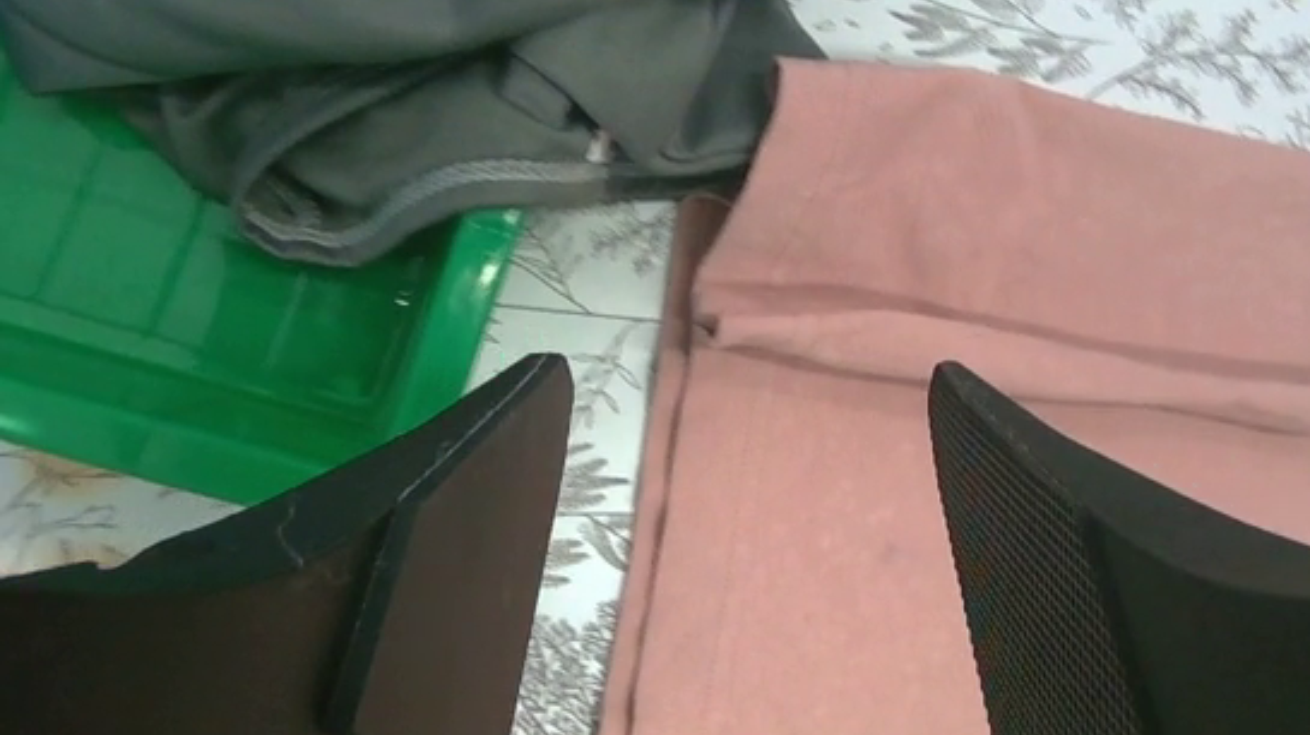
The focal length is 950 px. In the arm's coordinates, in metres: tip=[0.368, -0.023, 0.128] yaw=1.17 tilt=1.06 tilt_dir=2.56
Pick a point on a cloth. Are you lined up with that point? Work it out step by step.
Cloth: at (1294, 335)
Going straight down, the gripper lands at: (622, 393)
Error right in the picture ~ 0.224 m
Error up in the picture ~ 0.022 m
Picture right, in the arm's axes = (cos(yaw), sin(yaw)) = (cos(1.17), sin(1.17)) = (0.390, 0.921)
Picture up, in the arm's axes = (-sin(yaw), cos(yaw)) = (-0.921, 0.390)
Move = error right * picture right + error up * picture up = 0.224 * (0.390, 0.921) + 0.022 * (-0.921, 0.390) = (0.067, 0.215) m
New position = tip + move = (0.368, -0.023) + (0.067, 0.215) = (0.435, 0.192) m
Length of the move = sqrt(0.067**2 + 0.215**2) = 0.225 m
Lined up (within 0.02 m)? 0.225 >= 0.02, so no
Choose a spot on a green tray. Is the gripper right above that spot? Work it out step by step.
Green tray: at (179, 359)
Going straight down, the gripper lands at: (622, 393)
Error right in the picture ~ -0.107 m
Error up in the picture ~ 0.007 m
Picture right, in the arm's axes = (cos(yaw), sin(yaw)) = (cos(1.17), sin(1.17)) = (0.390, 0.921)
Picture up, in the arm's axes = (-sin(yaw), cos(yaw)) = (-0.921, 0.390)
Move = error right * picture right + error up * picture up = -0.107 * (0.390, 0.921) + 0.007 * (-0.921, 0.390) = (-0.048, -0.096) m
New position = tip + move = (0.368, -0.023) + (-0.048, -0.096) = (0.320, -0.119) m
Length of the move = sqrt((-0.048)**2 + (-0.096)**2) = 0.107 m
Lined up (within 0.02 m)? 0.107 >= 0.02, so no
